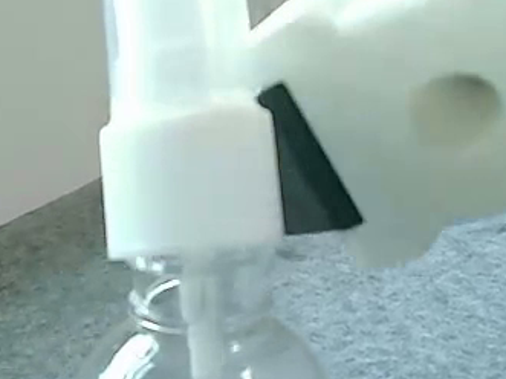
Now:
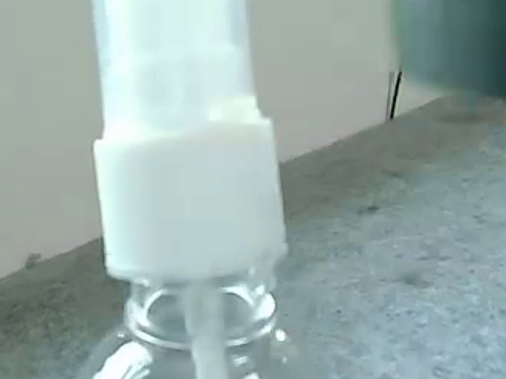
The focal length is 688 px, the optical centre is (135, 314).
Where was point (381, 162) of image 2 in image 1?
hidden
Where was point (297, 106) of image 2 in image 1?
hidden
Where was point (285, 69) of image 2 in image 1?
hidden
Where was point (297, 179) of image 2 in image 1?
hidden
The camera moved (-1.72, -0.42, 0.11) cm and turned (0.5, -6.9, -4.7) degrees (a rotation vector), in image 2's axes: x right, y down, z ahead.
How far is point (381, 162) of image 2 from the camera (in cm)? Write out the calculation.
In image 1: hidden, so can't triangulate
Depth ~ 56.8 cm
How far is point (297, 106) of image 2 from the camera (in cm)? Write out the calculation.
In image 1: hidden, so can't triangulate
Depth ~ 61.1 cm
